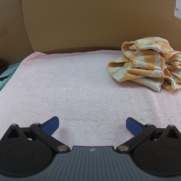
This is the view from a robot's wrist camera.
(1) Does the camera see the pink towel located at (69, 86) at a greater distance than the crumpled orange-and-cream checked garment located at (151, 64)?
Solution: yes
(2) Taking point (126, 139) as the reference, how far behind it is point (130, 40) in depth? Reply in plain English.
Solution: The extra depth of point (130, 40) over point (126, 139) is 18.3 cm.
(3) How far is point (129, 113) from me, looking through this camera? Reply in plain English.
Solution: The camera sees point (129, 113) at a depth of 16.4 cm.
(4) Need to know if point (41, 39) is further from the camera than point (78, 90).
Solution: yes
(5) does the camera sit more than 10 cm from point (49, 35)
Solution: yes
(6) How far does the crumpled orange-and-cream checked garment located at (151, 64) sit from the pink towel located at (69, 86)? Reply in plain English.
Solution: The actual distance between the pink towel located at (69, 86) and the crumpled orange-and-cream checked garment located at (151, 64) is close to 18.5 cm.
